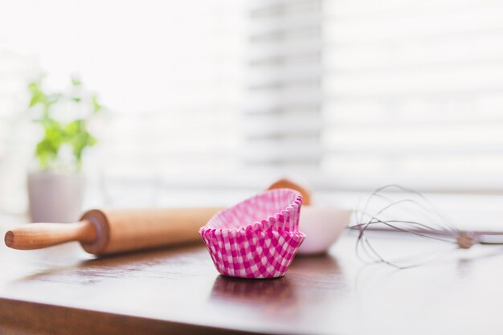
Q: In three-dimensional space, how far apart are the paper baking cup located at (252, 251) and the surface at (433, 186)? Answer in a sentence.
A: The paper baking cup located at (252, 251) and the surface at (433, 186) are 45.2 cm apart.
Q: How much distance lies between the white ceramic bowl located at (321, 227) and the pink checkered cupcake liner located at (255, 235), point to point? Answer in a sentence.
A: From the white ceramic bowl located at (321, 227) to the pink checkered cupcake liner located at (255, 235) it is 15.4 cm.
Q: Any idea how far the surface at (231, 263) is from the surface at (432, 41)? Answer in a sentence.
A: Measured in 3D, the distance from the surface at (231, 263) to the surface at (432, 41) is 52.9 cm.
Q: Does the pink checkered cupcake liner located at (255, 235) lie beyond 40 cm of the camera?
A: yes
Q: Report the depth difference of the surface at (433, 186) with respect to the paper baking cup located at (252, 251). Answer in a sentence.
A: Relative to the paper baking cup located at (252, 251), the surface at (433, 186) is further back by 39.0 cm.
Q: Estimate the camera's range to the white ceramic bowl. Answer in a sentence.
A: The white ceramic bowl is at a depth of 73.4 cm.
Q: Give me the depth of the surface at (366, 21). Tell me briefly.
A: The surface at (366, 21) sits 106.2 cm from the camera.
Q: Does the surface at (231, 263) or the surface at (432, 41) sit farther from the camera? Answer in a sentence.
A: As for the surface at (231, 263) and the surface at (432, 41), the farther away is the surface at (432, 41).
